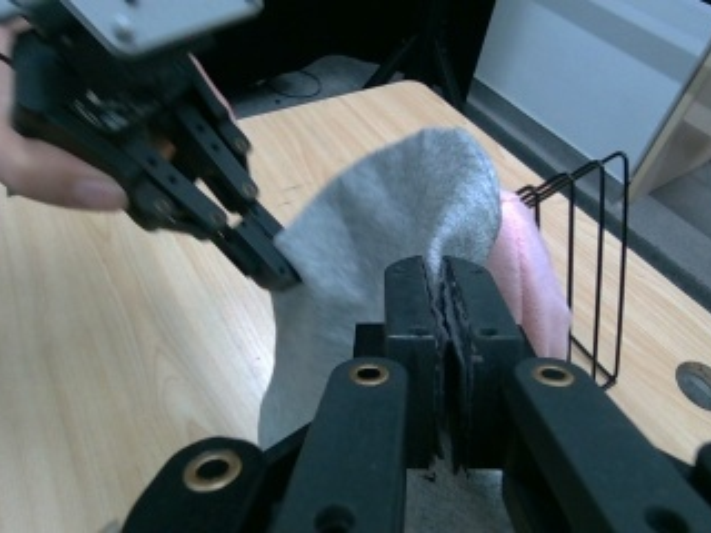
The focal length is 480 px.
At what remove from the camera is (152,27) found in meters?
0.168

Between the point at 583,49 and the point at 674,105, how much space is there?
12.77 inches

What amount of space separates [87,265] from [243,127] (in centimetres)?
25.6

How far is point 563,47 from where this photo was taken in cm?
145.0

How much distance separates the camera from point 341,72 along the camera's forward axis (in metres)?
1.881

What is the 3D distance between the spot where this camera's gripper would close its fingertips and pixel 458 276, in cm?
1.7

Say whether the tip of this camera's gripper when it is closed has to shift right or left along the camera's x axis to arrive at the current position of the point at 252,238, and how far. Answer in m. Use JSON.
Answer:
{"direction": "left", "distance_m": 0.063}

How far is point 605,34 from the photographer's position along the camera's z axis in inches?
51.93

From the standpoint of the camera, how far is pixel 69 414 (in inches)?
14.28

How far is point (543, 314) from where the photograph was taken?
244 mm

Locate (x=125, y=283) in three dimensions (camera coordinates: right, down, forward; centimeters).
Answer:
(-20.2, 1.5, 44.3)

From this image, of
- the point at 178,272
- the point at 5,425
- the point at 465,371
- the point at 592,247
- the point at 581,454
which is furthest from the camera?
the point at 592,247

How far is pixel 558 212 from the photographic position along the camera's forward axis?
1.794 feet

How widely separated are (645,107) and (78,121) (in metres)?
1.503

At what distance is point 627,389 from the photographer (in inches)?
15.65

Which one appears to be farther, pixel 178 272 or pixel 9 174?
pixel 178 272

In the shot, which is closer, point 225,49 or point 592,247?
point 592,247

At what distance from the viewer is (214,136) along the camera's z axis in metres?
0.221

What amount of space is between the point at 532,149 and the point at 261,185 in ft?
4.508

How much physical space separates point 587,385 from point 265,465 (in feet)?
0.143

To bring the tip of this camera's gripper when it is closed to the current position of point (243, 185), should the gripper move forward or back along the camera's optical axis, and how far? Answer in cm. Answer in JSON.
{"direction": "forward", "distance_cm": 11.3}

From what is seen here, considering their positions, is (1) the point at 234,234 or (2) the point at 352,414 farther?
(1) the point at 234,234

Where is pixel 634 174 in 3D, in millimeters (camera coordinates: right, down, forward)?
(854, -283, 1410)

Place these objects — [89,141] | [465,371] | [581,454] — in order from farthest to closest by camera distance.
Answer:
[89,141] > [465,371] > [581,454]

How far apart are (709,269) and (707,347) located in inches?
44.00

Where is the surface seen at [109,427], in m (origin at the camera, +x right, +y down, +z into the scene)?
(-0.174, 0.115, 0.357)

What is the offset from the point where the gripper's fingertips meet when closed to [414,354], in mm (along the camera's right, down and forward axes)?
(-8, 8, -34)
